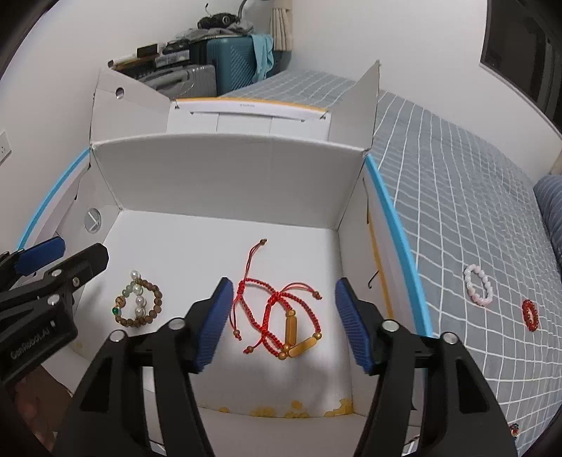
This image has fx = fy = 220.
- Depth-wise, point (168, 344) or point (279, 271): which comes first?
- point (168, 344)
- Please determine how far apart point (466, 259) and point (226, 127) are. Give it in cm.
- Looks like 50.8 centimeters.
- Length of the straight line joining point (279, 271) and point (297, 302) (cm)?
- I get 4.0 centimeters.
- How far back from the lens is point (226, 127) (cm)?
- That's 38.7 centimeters.
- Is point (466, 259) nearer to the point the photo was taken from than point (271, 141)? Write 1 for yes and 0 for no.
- 0
